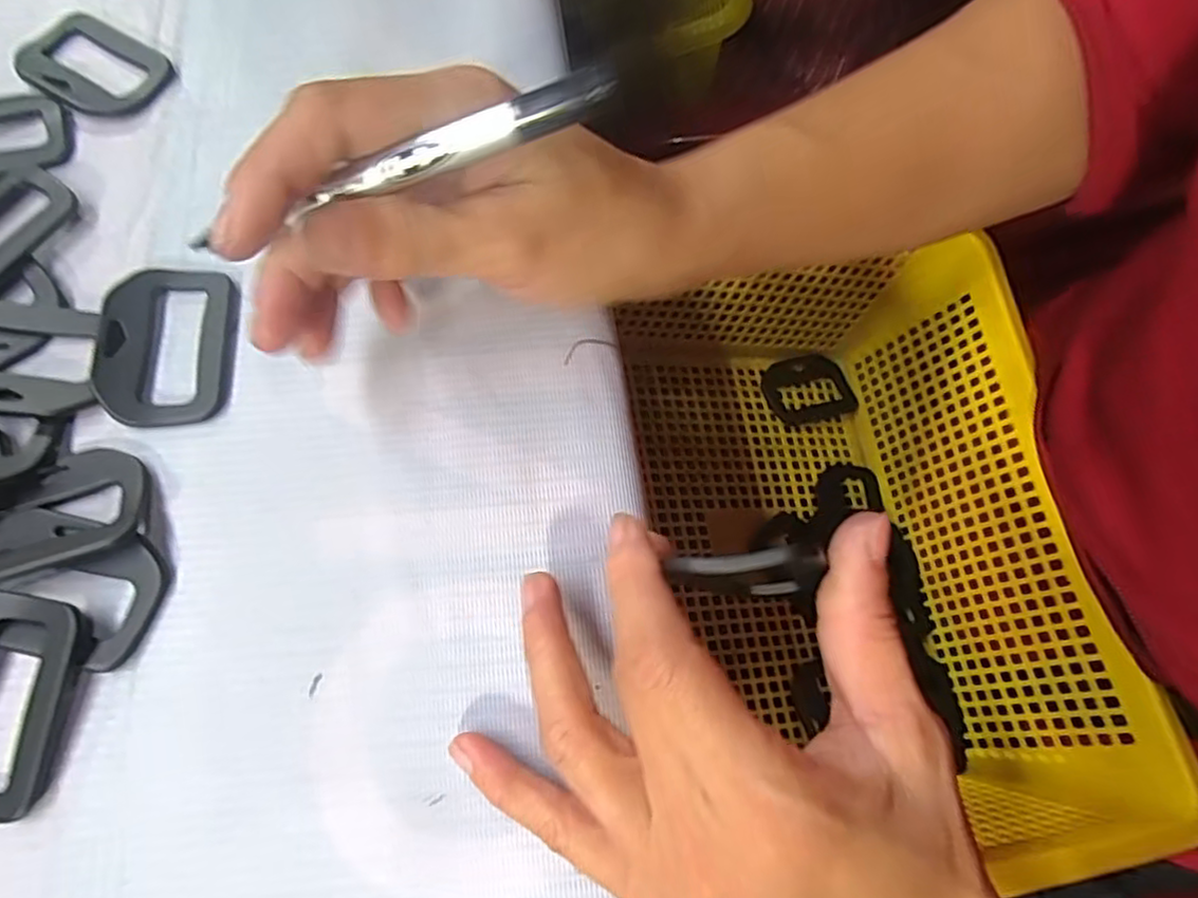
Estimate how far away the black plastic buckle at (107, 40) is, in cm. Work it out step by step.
Edges: (36, 37), (152, 104)
Real size ≈ 5.5 cm
Size in pixels = sqrt((152 - 36)^2 + (104 - 37)^2) = 134 px
Focal length ≈ 680 px
Distance from the camera = focal length * real size / size in pixels = 680 * 5.5 / 134 = 27.9 cm
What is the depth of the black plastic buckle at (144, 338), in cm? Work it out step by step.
Edges: (164, 269), (164, 428)
Real size ≈ 5.5 cm
Size in pixels = 428 - 269 = 159 px
Distance from the camera = focal length * real size / size in pixels = 680 * 5.5 / 159 = 23.5 cm
